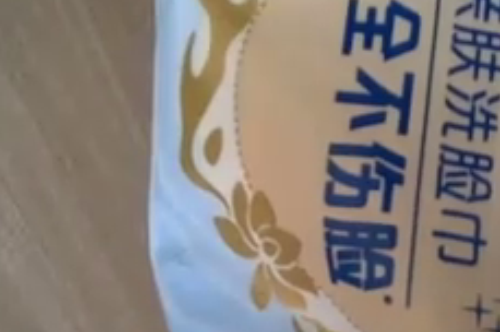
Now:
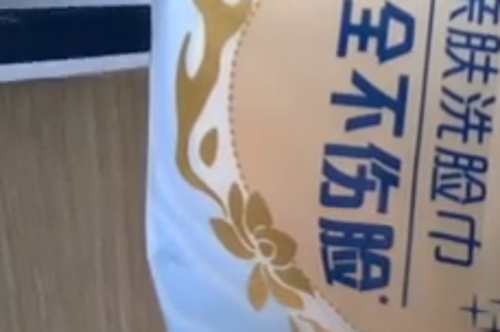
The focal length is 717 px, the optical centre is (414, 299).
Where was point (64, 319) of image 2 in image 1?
[62, 58]
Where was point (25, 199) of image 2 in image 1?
out of view
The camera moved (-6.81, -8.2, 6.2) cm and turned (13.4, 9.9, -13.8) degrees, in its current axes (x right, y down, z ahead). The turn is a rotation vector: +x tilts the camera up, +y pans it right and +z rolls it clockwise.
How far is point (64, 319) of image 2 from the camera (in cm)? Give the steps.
Same point in image 1: (62, 58)
Lens distortion: small
Without the rotation = (62, 58) rotated by (-13.4, -9.9, 13.8) degrees = (-24, 126)
Disparity in y = 126 - 319 = -193 px
Pixels from centre = 126 - 299 = -173 px
Depth = (focal length * move down - pixels from centre * move ahead) / disparity = (717 * (-8.2) - (-173) * 6.2) / (-193) = (-5879.4 - (-1072.6)) / (-193) = -4806.8 / (-193) = 24.9 cm
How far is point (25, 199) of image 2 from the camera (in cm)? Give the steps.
Same point in image 1: out of view, so can't triangulate
Estimated depth ≈ 22.7 cm
